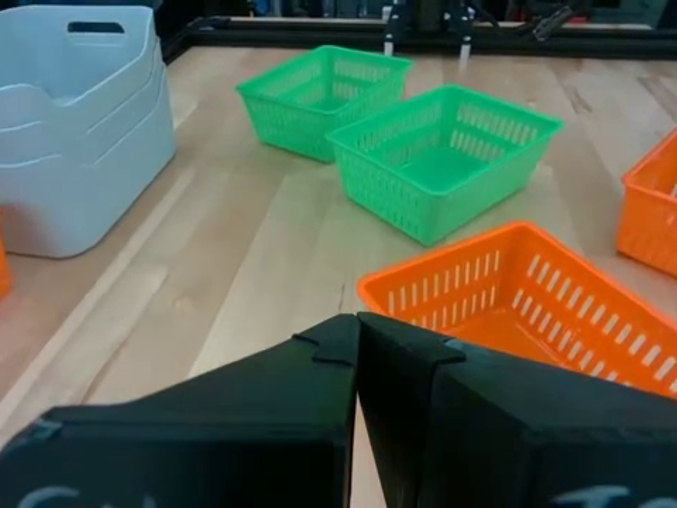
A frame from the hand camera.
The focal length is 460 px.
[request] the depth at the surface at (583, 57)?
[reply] 673 millimeters.
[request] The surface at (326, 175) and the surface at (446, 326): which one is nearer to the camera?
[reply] The surface at (446, 326).
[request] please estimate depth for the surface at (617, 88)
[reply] 593 millimeters.
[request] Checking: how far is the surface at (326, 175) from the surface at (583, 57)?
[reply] 484 millimeters.
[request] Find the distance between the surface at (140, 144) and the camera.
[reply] 377 millimeters.
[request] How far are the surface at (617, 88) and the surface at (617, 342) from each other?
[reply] 479 millimeters.
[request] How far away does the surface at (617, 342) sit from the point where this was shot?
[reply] 244 millimeters.
